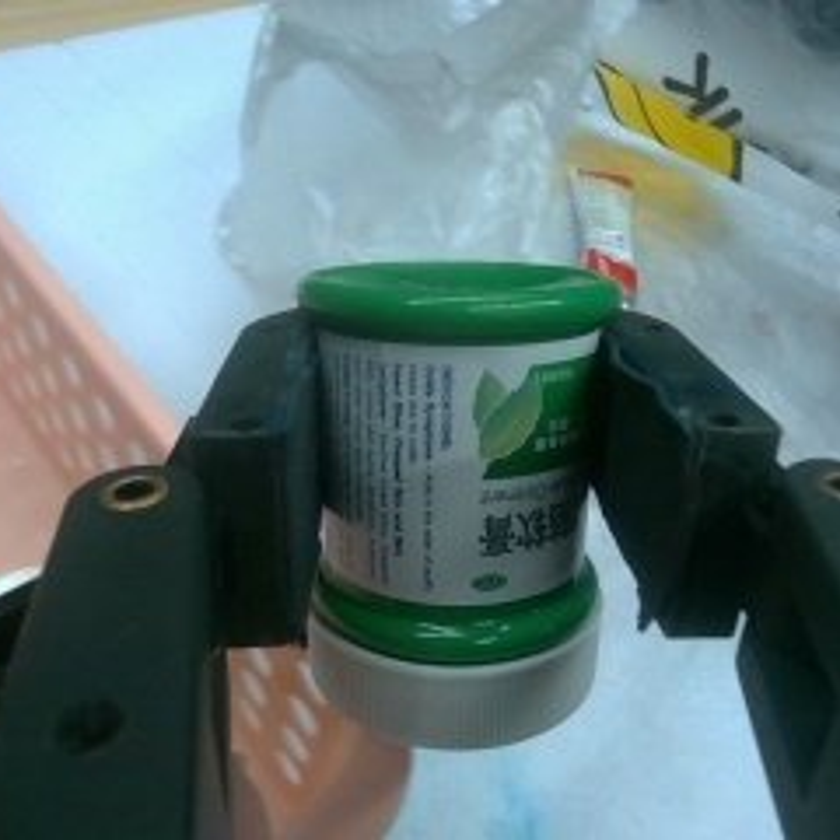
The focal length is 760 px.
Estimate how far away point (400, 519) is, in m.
0.09
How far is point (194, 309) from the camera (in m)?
0.28
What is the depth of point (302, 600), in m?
0.09
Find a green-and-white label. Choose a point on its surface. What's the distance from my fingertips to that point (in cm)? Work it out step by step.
Where the fingertips would meet: pixel (447, 387), depth: about 10.8 cm
Green-and-white label: pixel (456, 421), depth: about 8.9 cm
Forward = object depth - fingertip depth = 8.9 - 10.8 = -1.9 cm
Right of the fingertips: about 0.0 cm
Down from the fingertips: about 0.5 cm
Straight-line distance = sqrt(forward^2 + right^2 + down^2) = sqrt((-1.9)^2 + 0.0^2 + 0.5^2) = 2.0 cm
